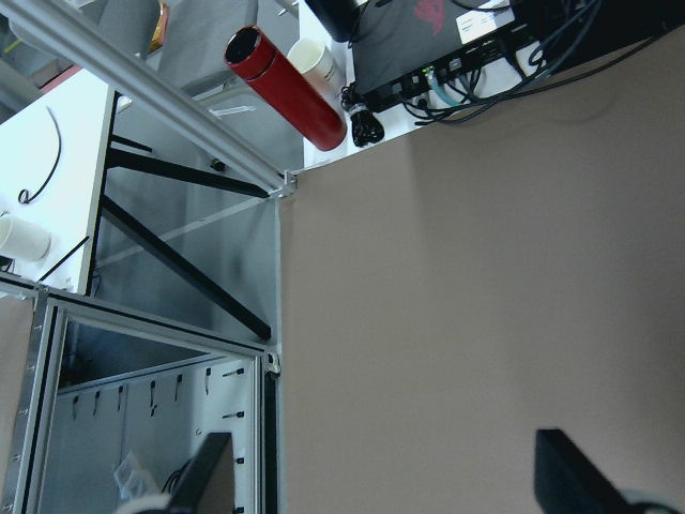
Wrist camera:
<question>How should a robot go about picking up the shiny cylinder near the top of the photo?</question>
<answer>Grip it firmly around the middle of its smooth body and keep clear of the cables and cup beside it.</answer>
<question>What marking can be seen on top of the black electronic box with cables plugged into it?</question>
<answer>It has a reddish-pink graphic and a whitish label on it.</answer>
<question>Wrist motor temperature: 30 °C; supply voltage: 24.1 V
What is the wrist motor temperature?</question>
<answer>30 °C</answer>
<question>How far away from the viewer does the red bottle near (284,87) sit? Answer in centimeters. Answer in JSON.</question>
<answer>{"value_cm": 65.2}</answer>
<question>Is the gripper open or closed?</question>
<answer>The gripper is open, with its two dark fingers spread wide apart.</answer>
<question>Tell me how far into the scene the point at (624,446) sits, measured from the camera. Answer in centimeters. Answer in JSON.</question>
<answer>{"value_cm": 44.0}</answer>
